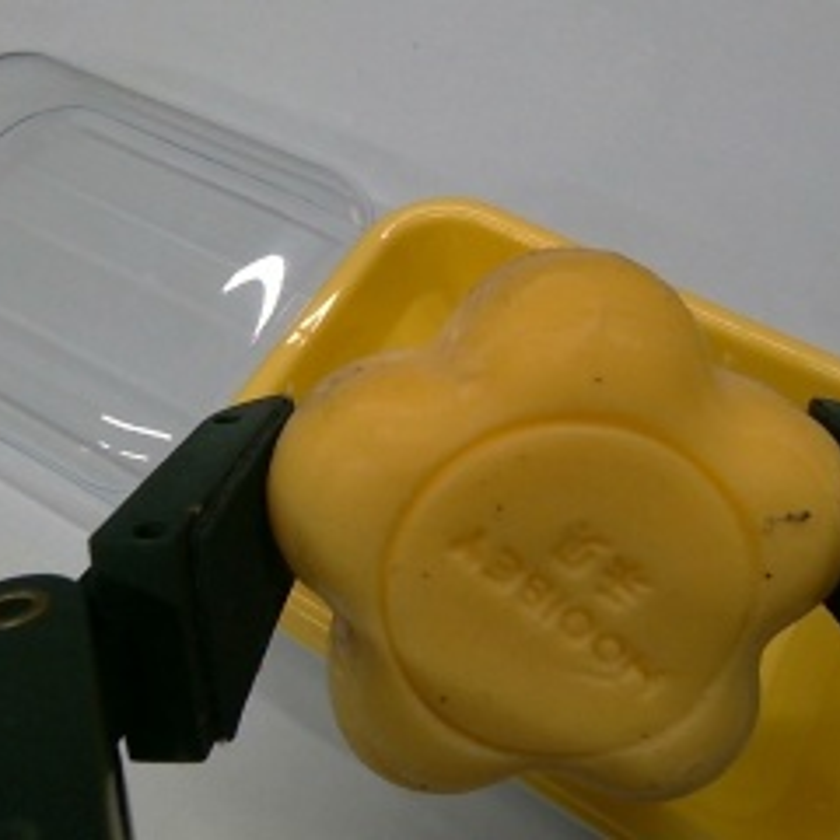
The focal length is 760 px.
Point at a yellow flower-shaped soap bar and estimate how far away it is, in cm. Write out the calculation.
Pixel: (568, 509)
Opposite edges: (349, 368), (744, 735)
Size in pixels = sqrt((744 - 349)**2 + (735 - 368)**2) = 539 px
Real size ~ 5.3 cm
Depth = focal length * real size / size in pixels = 760 * 5.3 / 539 = 7.5 cm
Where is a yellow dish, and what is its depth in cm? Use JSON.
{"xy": [813, 778], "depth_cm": 12.4}
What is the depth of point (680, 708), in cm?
7.3
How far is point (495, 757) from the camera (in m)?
0.074
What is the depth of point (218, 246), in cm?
20.3
